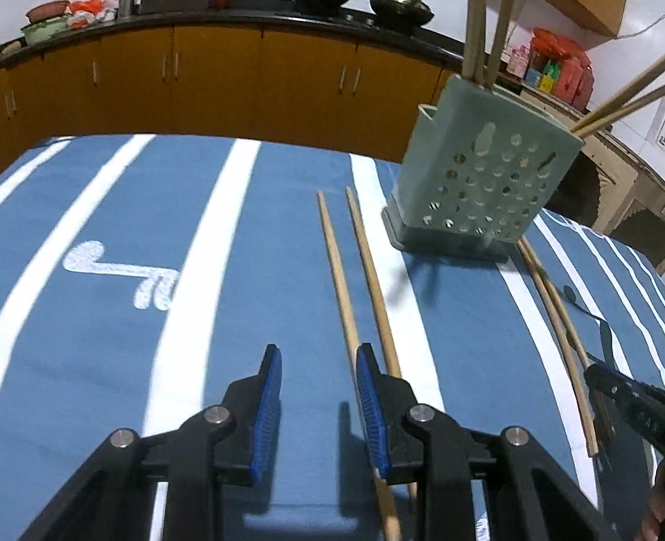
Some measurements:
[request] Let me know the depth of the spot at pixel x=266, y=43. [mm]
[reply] 1031
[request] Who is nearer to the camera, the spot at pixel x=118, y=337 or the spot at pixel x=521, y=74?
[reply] spot at pixel x=118, y=337
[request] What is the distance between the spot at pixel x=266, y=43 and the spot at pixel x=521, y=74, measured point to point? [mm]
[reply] 1544
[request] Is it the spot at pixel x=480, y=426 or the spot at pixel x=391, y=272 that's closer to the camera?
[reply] spot at pixel x=480, y=426
